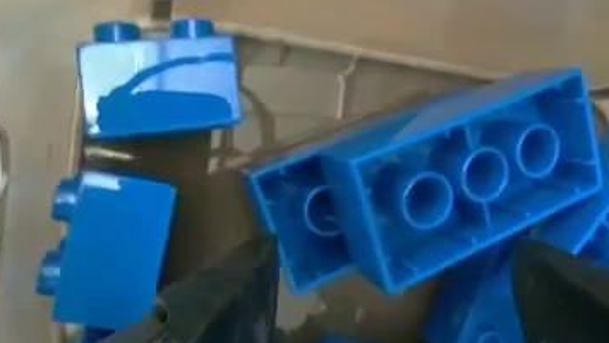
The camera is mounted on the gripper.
The 3D distance between the spot at pixel 9,93 and the spot at pixel 481,331 comes to 13.7 cm.
Looking through the camera, the spot at pixel 481,331 is about 15.2 cm away.
From the viewpoint of this photo, the spot at pixel 601,62 is 19.2 cm away.
Seen from the camera, the spot at pixel 160,11 lies at a depth of 14.8 cm.
The segment joining the spot at pixel 601,62 and the spot at pixel 170,127 has a length of 15.6 cm.
Depth comparison of the spot at pixel 170,127 and the spot at pixel 474,342: the farther is the spot at pixel 474,342.
Between the spot at pixel 9,93 and the spot at pixel 237,321, the one lying at greater depth is the spot at pixel 9,93.
